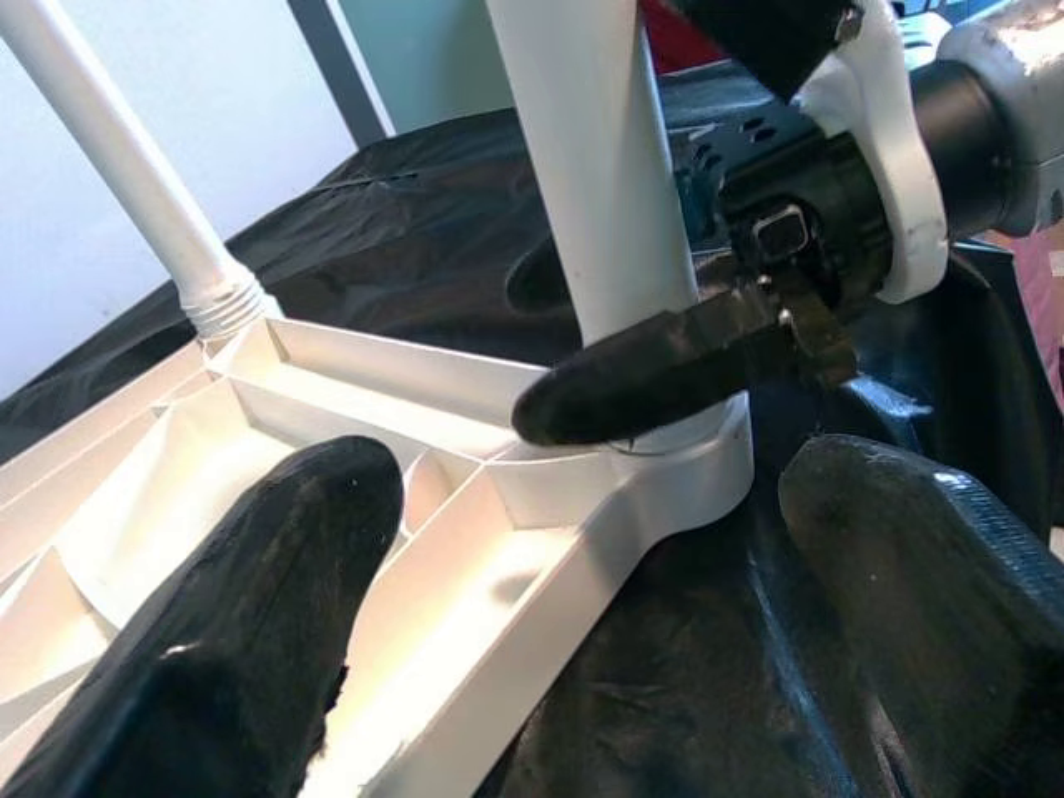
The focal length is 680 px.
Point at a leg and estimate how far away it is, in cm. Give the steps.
Location: (589, 165)
Endpoints: (536, 173), (665, 136)
Apparent size = sqrt((665 - 536)^2 + (173 - 136)^2) = 134 px
Physical size: about 3.3 cm
Distance = focal length * physical size / apparent size = 680 * 3.3 / 134 = 16.7 cm
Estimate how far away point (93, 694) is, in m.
0.056
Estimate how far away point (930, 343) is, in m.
0.270
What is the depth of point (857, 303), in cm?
17.2
